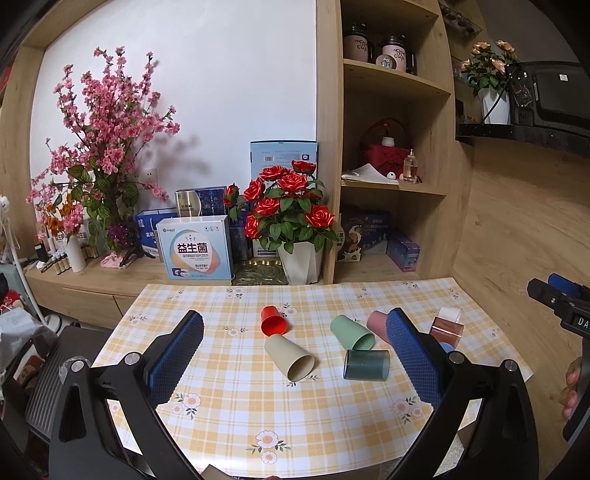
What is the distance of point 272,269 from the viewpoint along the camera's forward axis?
2.975 ft

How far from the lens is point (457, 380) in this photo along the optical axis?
51mm

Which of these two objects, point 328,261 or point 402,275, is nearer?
point 328,261

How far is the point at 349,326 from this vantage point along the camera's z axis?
0.49 metres

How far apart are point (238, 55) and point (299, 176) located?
0.73 metres

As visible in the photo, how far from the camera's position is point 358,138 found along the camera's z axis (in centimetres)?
87.4

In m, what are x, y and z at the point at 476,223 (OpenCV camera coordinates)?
(0.675, -0.081, 0.637)

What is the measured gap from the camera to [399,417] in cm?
31.2

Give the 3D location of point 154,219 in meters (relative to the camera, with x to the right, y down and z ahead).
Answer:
(-0.651, -0.122, 0.913)

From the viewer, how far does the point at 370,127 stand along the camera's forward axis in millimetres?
812

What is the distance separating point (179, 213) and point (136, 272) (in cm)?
35.8

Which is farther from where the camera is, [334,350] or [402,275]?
[402,275]

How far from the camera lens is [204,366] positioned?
43.8 cm

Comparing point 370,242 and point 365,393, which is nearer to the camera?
point 365,393

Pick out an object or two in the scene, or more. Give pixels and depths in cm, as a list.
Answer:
- checked tablecloth (235, 398): 36.9 cm
- green cup (351, 332): 47.6 cm
- smoky teal cup (366, 365): 39.1 cm
- red cup (273, 321): 56.4 cm
- beige cup (290, 358): 40.5 cm

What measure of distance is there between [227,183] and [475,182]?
103.8 cm

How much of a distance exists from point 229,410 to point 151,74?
134.6 centimetres

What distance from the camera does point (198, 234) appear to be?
2.478 ft
